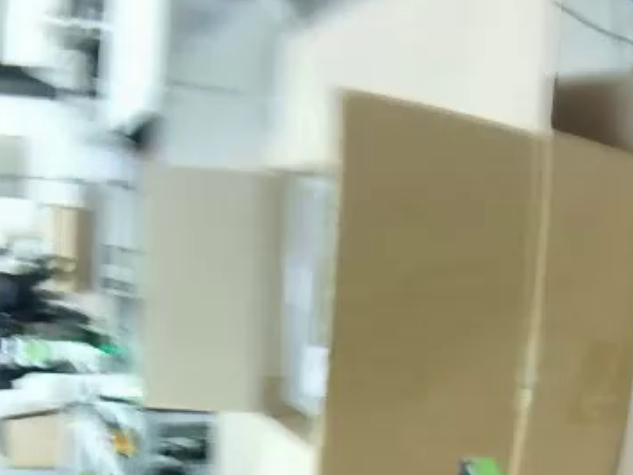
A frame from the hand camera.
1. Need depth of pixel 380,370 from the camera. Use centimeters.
29.1
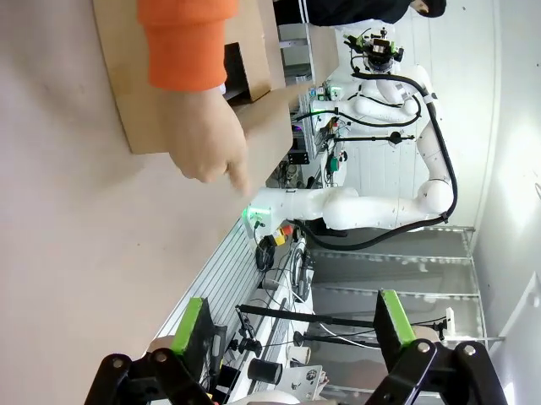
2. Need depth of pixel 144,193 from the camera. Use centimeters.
45.6
